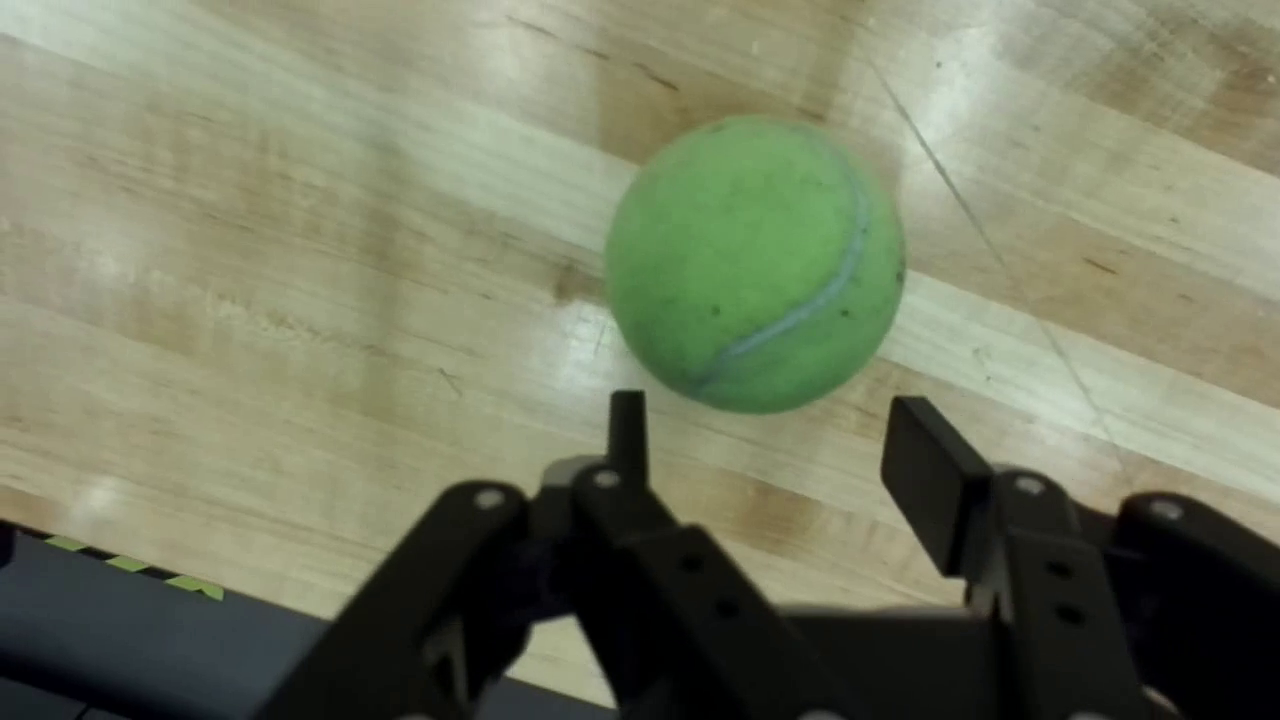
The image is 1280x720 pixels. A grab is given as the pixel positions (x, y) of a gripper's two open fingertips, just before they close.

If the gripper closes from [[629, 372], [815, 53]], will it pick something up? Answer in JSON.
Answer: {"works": true}

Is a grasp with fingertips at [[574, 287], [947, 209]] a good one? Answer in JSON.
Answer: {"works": true}

